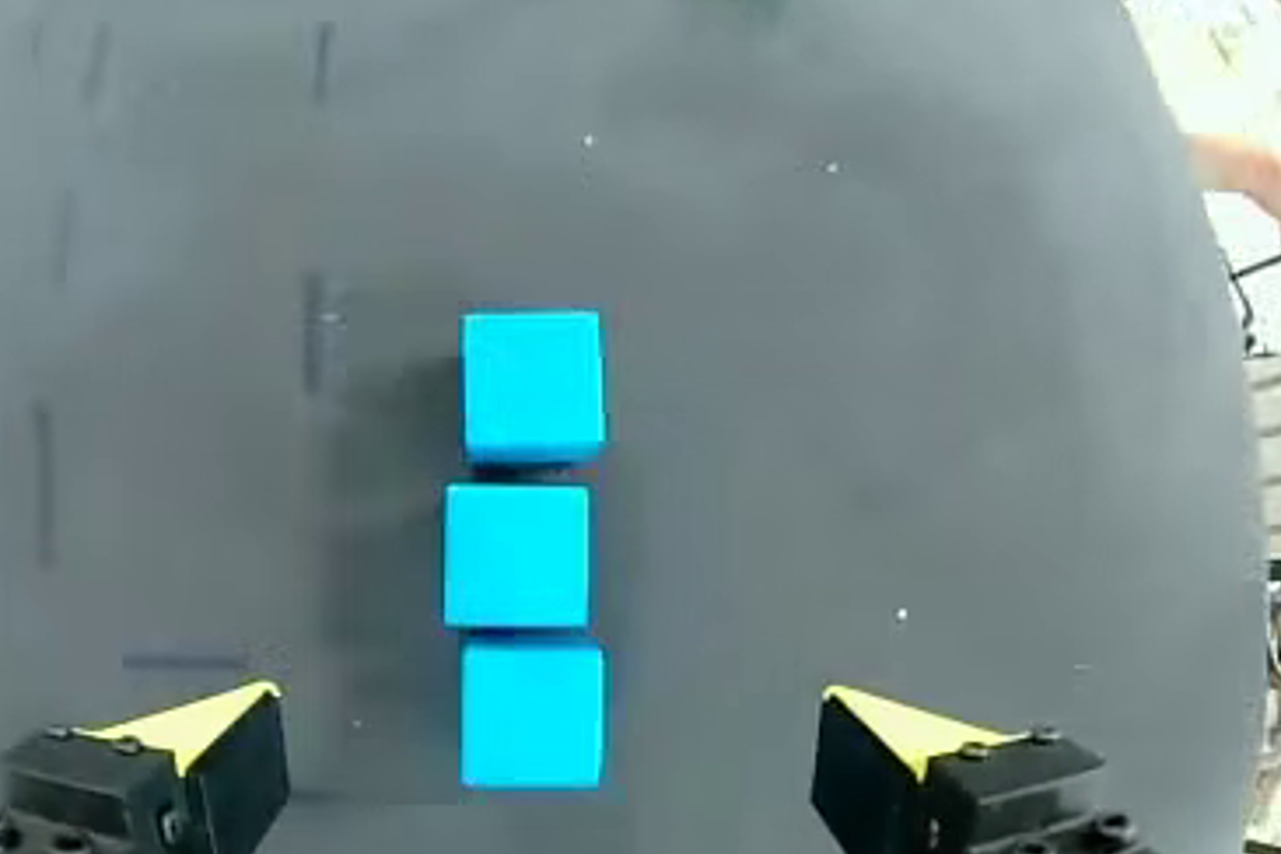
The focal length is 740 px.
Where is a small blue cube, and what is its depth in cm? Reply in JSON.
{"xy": [533, 694], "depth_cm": 14.9}
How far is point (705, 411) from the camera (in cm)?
19.3
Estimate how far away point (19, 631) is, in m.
0.164
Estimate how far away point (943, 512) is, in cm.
19.4
